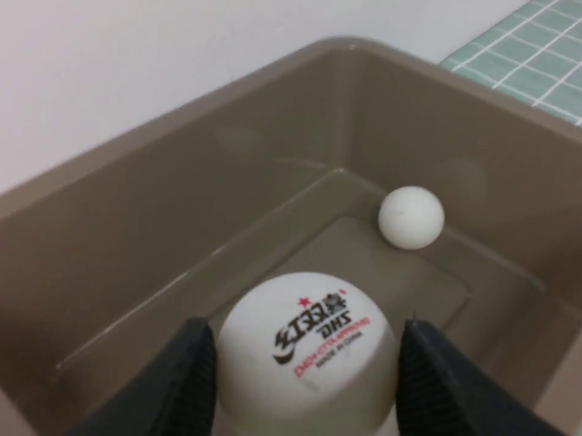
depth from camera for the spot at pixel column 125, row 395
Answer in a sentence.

The range from the camera to the spot at pixel column 125, row 395 is 8.5 centimetres.

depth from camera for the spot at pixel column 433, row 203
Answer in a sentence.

The range from the camera to the spot at pixel column 433, row 203 is 35.0 centimetres.

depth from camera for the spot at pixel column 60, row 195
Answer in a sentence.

The range from the camera to the spot at pixel column 60, row 195 is 25.9 centimetres.

